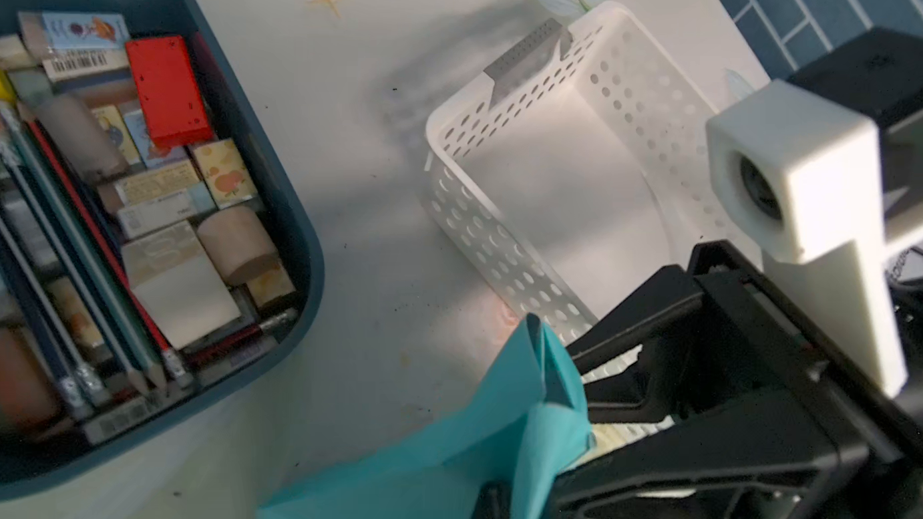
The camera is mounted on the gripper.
Please say whether the red box located at [170, 97] appears left or right of the white perforated basket located at [566, 195] in the photo.
A. left
B. right
A. left
gripper needs to back off from the red box located at [170, 97] — up or down in the frame?
A. down
B. up
A. down
versus the red box located at [170, 97], is the white perforated basket located at [566, 195] farther or closer in camera depth?
A. closer
B. farther
B. farther
In the camera image, is the red box located at [170, 97] up or down from the white perforated basket located at [566, 195]?
A. up
B. down
A. up
